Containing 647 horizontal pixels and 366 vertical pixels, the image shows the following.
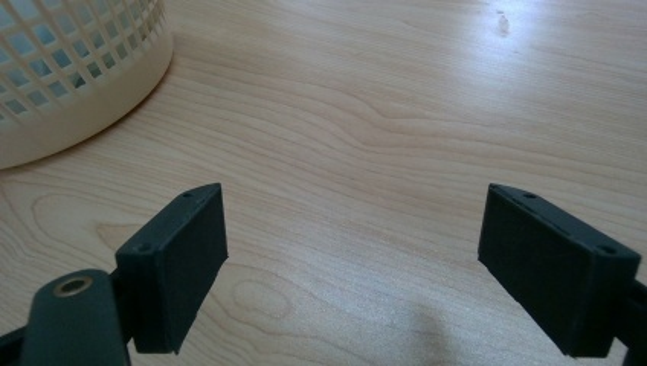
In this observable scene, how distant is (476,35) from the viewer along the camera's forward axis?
0.241m

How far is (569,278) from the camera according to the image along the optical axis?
67 millimetres

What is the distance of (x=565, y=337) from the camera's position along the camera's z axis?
0.069 m

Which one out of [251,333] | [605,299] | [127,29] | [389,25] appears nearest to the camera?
[605,299]

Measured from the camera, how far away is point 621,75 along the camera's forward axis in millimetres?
207

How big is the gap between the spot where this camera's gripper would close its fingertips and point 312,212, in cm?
5.1

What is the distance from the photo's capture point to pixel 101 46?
6.93 inches

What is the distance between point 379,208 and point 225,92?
129 millimetres

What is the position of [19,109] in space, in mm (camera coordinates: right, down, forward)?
(-152, -37, 165)

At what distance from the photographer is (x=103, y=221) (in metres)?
0.162

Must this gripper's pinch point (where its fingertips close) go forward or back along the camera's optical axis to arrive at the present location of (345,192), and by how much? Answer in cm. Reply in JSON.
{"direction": "forward", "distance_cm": 5.4}

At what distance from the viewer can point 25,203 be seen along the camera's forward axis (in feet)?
0.560

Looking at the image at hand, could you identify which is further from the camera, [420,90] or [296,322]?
[420,90]

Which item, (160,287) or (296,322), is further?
(296,322)

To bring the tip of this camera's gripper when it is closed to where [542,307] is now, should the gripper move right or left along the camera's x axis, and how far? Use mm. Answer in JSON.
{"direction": "right", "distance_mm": 41}

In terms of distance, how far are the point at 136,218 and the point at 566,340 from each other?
17.1 centimetres

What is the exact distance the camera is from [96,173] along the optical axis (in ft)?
0.594

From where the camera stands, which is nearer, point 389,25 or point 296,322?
point 296,322

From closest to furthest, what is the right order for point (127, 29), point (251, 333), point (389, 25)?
point (251, 333) < point (127, 29) < point (389, 25)

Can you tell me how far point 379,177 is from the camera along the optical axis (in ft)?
0.559

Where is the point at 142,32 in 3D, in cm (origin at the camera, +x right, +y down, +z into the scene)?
(-10.8, -9.0, 19.7)

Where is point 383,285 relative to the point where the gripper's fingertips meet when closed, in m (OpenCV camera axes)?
(0.016, 0.036, 0.025)

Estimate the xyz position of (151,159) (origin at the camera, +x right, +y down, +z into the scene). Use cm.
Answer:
(-9.6, -1.3, 18.5)

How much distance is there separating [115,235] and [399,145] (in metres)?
0.150

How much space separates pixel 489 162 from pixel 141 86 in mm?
208

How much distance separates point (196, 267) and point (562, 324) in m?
0.082
